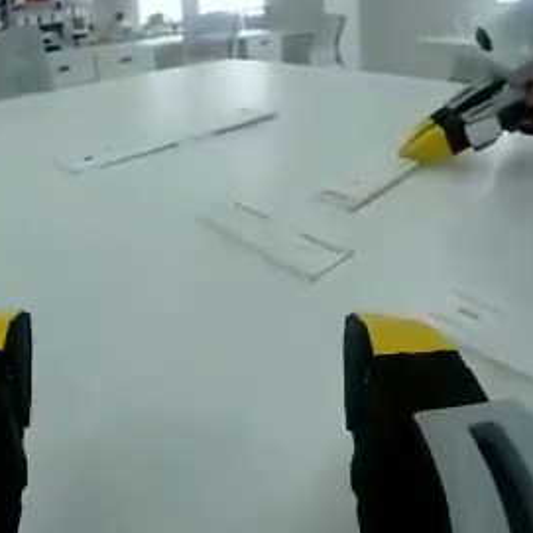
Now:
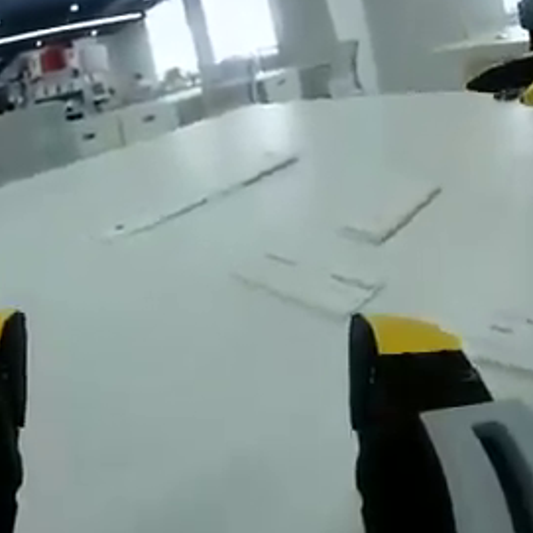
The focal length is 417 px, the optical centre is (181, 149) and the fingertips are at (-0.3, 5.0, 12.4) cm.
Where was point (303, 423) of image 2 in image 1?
[274, 378]
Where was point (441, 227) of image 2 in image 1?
[412, 207]
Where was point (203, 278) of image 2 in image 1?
[168, 220]
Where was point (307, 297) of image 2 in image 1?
[276, 253]
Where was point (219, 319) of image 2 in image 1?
[182, 264]
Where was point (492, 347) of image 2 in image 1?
[459, 329]
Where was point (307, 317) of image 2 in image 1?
[275, 272]
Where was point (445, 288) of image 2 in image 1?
[415, 265]
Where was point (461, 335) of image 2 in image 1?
[436, 319]
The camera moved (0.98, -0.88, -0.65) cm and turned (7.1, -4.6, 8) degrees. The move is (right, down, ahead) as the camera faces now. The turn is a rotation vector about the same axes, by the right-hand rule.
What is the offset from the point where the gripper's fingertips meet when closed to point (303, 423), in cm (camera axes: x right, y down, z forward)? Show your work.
Match in image 1: (274, 378)
Lens distortion: too large to triangulate
Depth by eye ~ 14.5 cm
Right of the camera ~ 5.2 cm
Down from the camera ~ 11.8 cm
From the fingertips = (right, down, depth) - fingertips = (5.2, 11.8, 14.5) - (-0.3, 5.0, 12.4) = (5.5, 6.8, 2.1) cm
Is that point where the fingertips would close? no
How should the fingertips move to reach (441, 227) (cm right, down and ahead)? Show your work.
Match in image 1: (412, 207)
Lens distortion: too large to triangulate
Depth by eye ~ 27.7 cm
Right of the camera ~ 20.4 cm
Down from the camera ~ 6.1 cm
From the fingertips = (right, down, depth) - fingertips = (20.4, 6.1, 27.7) - (-0.3, 5.0, 12.4) = (20.7, 1.1, 15.3) cm
Is that point where the fingertips would close? no
